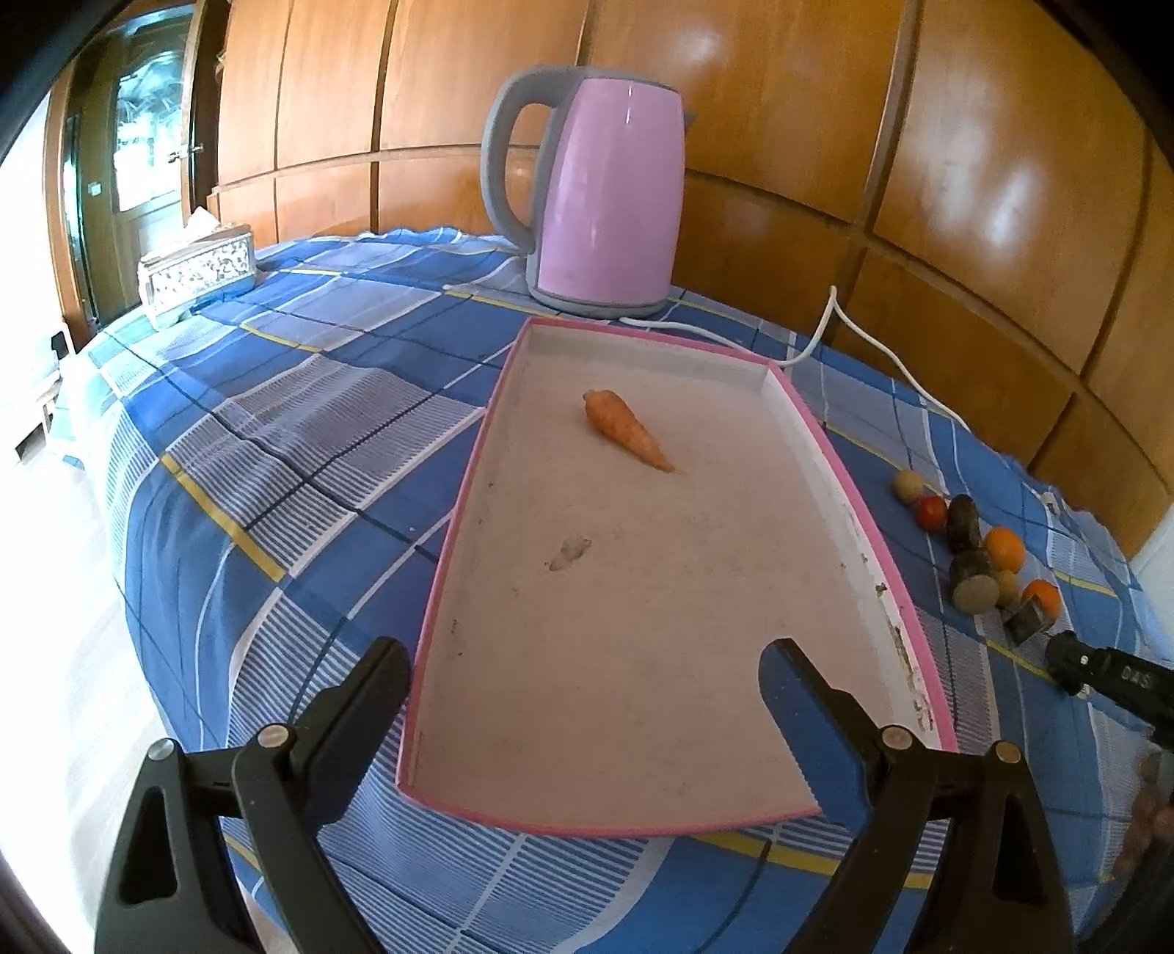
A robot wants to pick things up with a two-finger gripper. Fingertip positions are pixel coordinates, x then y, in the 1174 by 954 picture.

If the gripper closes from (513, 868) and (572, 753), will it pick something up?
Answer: Yes

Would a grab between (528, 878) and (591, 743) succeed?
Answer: Yes

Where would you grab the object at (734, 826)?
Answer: [[571, 859], [601, 772]]

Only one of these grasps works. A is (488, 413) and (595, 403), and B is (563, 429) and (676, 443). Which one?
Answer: B

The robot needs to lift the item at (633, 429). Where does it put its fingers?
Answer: [[572, 448], [655, 416]]

